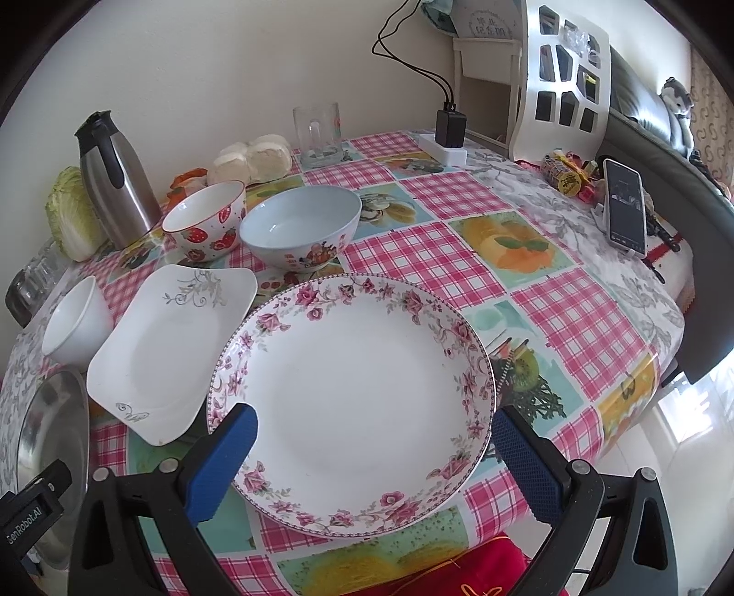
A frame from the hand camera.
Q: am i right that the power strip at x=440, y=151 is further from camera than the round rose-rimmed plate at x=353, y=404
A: Yes.
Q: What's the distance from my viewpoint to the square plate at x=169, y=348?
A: 21.0 cm.
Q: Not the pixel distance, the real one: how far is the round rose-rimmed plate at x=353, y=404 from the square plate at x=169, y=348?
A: 18.0 cm.
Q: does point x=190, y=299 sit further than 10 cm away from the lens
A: Yes.
